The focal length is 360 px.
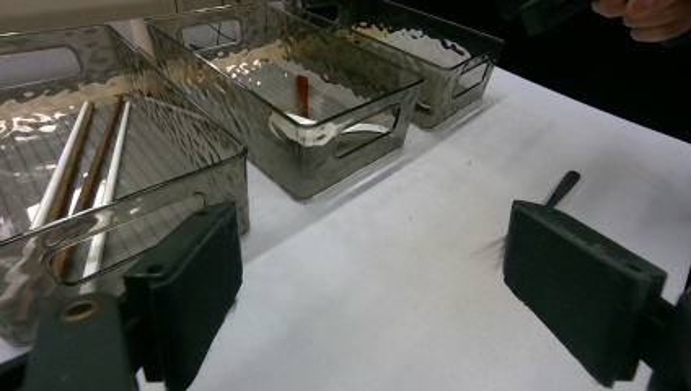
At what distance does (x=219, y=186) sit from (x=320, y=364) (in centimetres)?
12.4

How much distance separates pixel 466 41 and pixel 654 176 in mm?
278

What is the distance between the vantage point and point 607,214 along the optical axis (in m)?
0.345

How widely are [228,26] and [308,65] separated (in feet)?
0.359

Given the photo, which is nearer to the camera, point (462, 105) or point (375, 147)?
point (375, 147)

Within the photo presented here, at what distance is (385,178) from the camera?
1.124 ft

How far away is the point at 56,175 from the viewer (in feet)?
0.920

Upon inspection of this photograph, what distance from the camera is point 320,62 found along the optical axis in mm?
429

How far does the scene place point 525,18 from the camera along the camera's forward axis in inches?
10.30

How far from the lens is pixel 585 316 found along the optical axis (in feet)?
0.231

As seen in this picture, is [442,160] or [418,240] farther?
[442,160]

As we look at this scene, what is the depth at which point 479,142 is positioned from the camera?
0.411 m

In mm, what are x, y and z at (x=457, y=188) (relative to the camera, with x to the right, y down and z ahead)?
(109, -8, 345)

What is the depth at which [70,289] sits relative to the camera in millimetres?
188

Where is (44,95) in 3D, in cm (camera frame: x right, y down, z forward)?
(-29.6, -9.9, 34.5)

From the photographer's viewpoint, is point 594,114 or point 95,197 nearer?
point 95,197

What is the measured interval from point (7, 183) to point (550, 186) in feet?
1.596

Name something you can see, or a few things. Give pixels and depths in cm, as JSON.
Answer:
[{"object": "chopsticks", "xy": [69, 175], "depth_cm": 28.5}]
